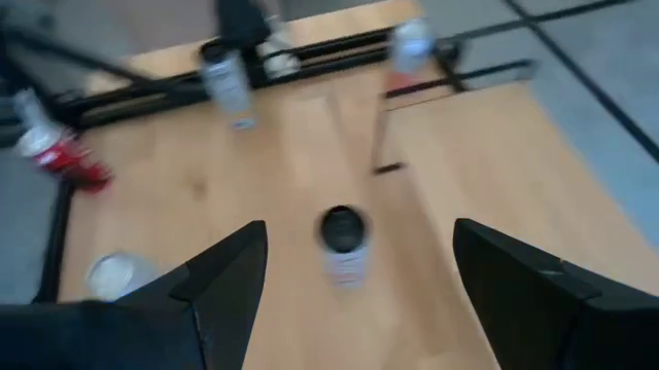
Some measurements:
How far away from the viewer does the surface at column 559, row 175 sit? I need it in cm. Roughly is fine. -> 38
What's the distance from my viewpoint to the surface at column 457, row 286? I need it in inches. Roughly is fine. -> 18
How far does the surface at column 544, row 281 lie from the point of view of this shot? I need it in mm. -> 68
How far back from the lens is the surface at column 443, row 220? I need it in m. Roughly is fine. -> 0.36
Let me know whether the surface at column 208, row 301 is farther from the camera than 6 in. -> Nope
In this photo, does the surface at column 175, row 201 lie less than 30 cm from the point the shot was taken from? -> Nope
